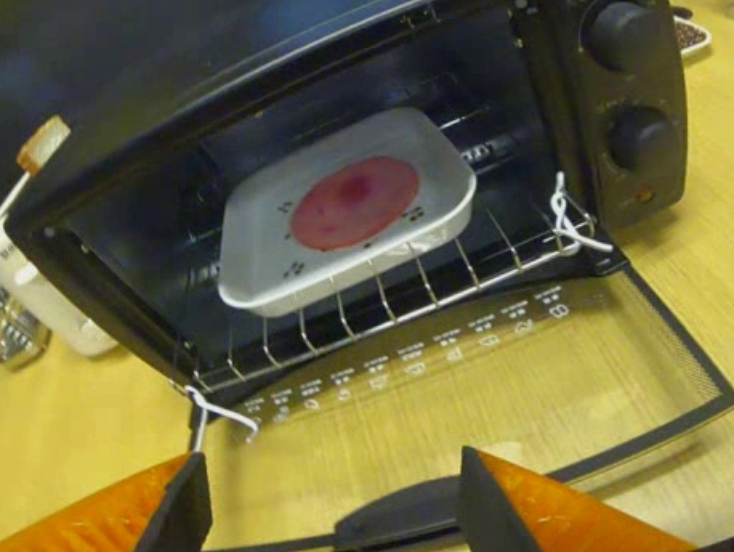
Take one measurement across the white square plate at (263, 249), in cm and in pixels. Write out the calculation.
Physical span ≈ 15.3 cm
Edges: (219, 266), (461, 156)
Apparent span = √((461 − 219)² + (266 − 156)²) = 266 px
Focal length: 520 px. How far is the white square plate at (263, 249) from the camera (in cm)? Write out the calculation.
Distance from the camera = focal length × physical span / apparent span = 520 × 15.3 / 266 = 29.9 cm
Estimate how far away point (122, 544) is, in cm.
8.5
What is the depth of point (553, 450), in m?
0.201
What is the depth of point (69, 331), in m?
0.344
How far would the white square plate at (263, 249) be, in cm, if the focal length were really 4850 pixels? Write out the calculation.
Distance from the camera = focal length × physical span / apparent span = 4850 × 15.3 / 266 = 279.0 cm
